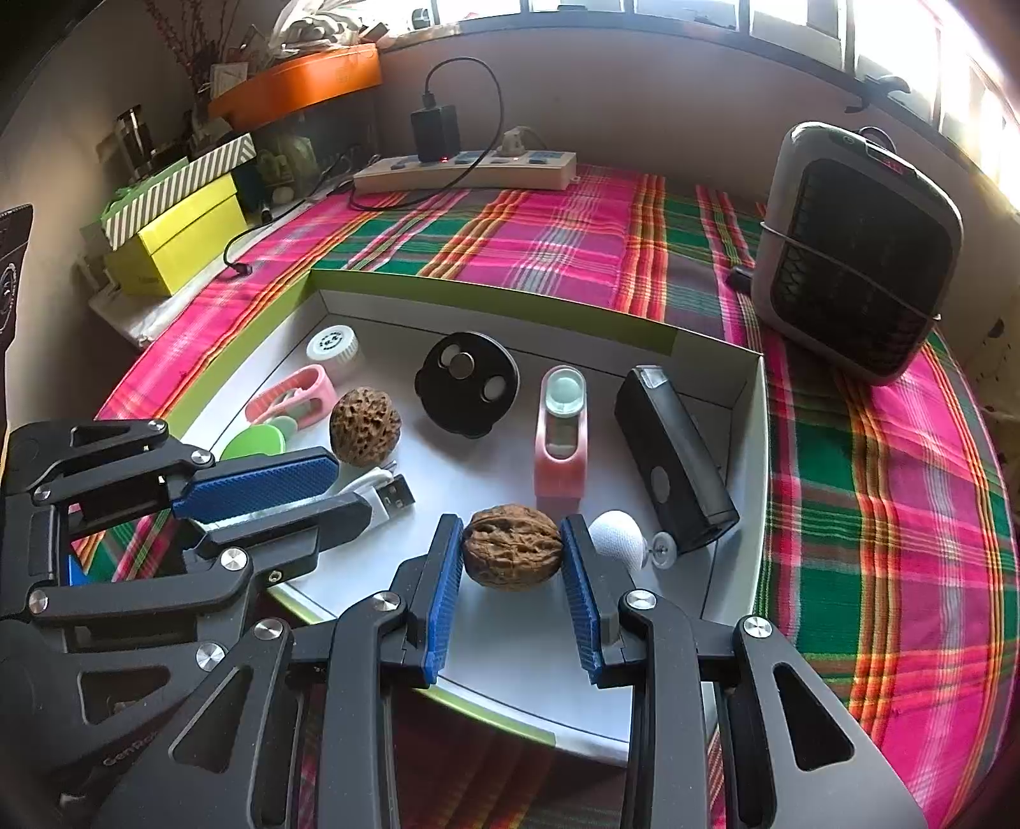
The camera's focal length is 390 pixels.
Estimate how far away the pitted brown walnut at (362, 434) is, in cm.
15.1
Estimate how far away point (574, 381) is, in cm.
14.6
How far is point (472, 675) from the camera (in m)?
0.106
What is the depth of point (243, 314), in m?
0.252
